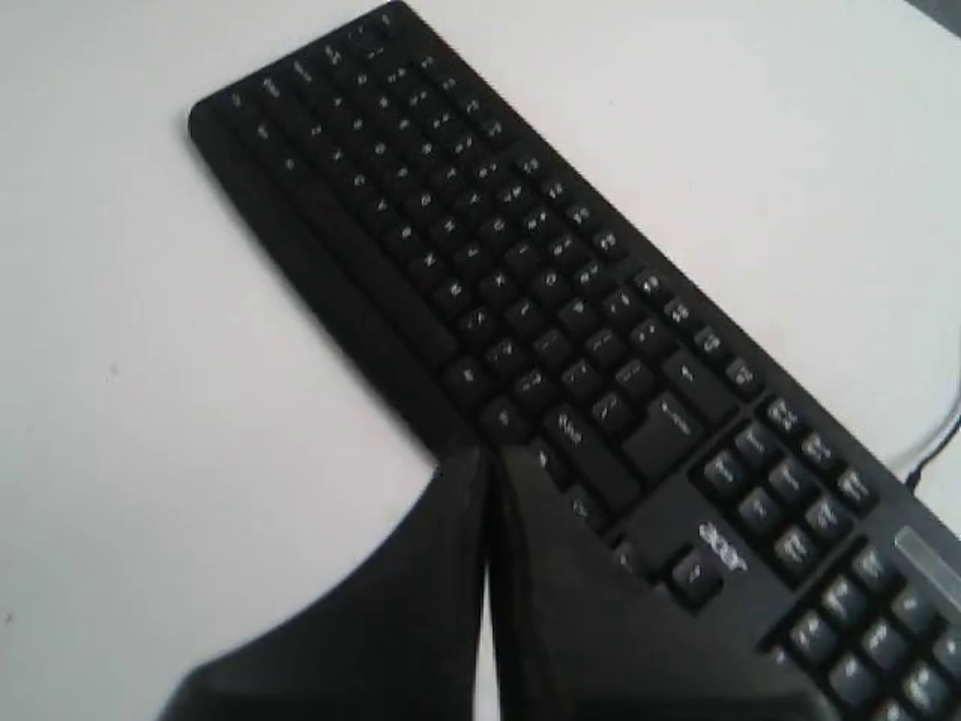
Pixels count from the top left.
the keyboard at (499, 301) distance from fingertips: 225 millimeters
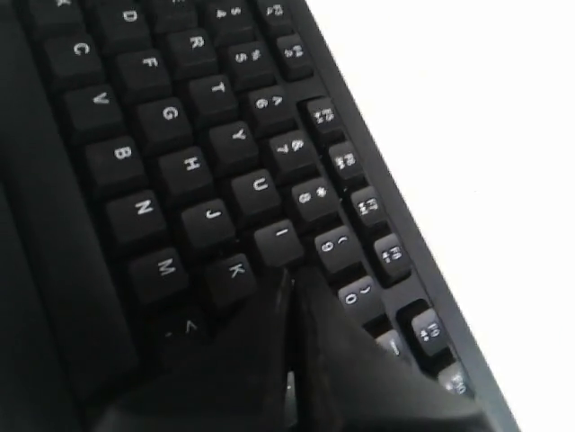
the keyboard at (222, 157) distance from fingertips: 60 millimeters
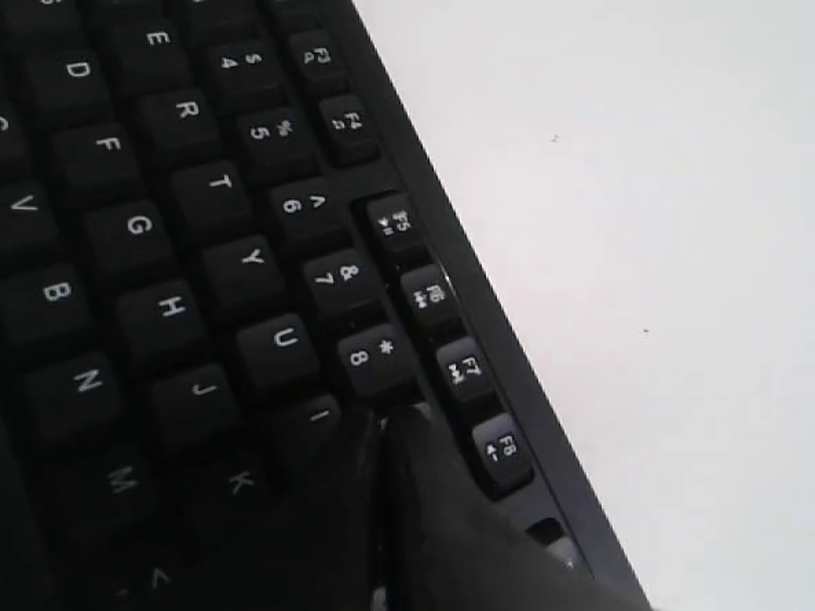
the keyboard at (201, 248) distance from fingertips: 64 millimeters
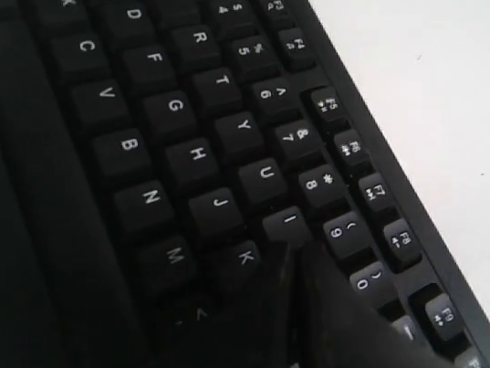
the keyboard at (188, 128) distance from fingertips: 67 millimeters
